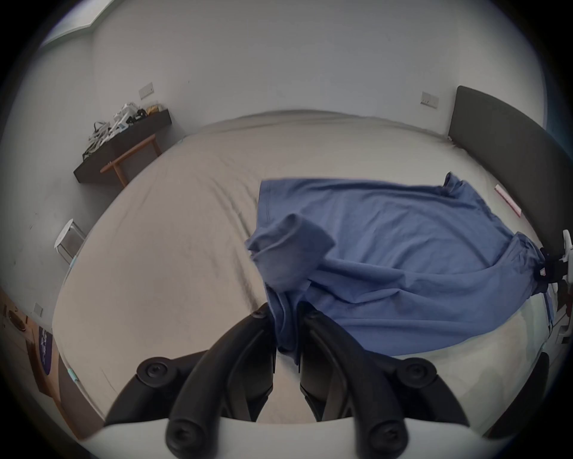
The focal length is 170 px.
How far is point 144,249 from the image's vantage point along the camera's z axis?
272 mm

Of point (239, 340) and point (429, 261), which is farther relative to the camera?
point (429, 261)

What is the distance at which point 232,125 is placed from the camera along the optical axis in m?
0.861

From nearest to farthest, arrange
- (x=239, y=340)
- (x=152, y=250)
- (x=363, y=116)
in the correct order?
(x=239, y=340), (x=152, y=250), (x=363, y=116)

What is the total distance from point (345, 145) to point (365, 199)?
1.003 feet

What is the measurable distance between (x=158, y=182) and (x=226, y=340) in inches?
24.37

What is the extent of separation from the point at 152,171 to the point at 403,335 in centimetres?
93.3

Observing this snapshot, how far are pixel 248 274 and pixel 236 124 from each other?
3.147 feet

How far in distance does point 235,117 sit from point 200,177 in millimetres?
871

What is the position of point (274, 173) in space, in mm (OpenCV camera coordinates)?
(-31, -143, 409)

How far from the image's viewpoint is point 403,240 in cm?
24.2

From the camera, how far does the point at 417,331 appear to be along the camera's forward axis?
138 millimetres

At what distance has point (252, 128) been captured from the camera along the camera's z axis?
29.90 inches

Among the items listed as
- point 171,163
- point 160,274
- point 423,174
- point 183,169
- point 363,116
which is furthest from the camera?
point 363,116

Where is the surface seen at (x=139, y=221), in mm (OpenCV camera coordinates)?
(-387, -22, 336)

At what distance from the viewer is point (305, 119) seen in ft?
2.601

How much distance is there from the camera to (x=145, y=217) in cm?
34.5

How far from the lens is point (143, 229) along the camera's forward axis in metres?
0.313

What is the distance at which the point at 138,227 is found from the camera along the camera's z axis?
320 millimetres

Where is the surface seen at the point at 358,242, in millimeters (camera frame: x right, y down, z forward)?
(112, 19, 250)

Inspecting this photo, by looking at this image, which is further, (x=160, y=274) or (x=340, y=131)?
(x=340, y=131)

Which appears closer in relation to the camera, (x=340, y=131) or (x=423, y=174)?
(x=423, y=174)

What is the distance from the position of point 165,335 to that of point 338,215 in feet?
1.103
